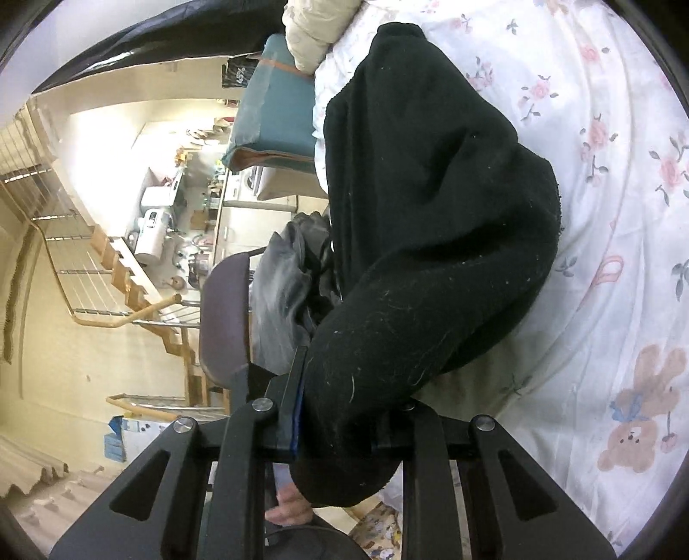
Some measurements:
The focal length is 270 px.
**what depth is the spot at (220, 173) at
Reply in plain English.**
Roughly 2.71 metres from the viewpoint.

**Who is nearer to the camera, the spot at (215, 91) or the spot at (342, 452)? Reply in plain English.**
Going with the spot at (342, 452).

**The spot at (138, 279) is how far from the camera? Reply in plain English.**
The depth is 2.04 metres.

